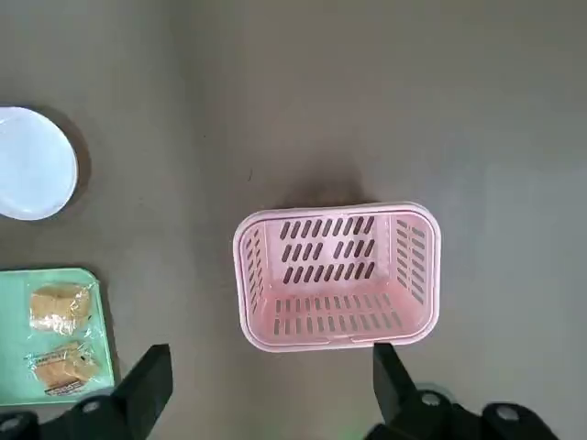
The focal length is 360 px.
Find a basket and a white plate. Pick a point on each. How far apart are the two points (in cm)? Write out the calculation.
Basket: at (331, 277), depth ≈ 62.6 cm
White plate: at (38, 156), depth ≈ 58.3 cm
Gap across the image ≈ 53.1 cm
Depth gap = 62.6 − 58.3 = 4.3 cm
Distance = √(gap across the image² + depth gap²) = √(53.1² + 4.3²) = 53.3 cm
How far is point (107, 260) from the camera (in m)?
0.63
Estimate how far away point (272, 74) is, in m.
0.56
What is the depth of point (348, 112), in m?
0.57
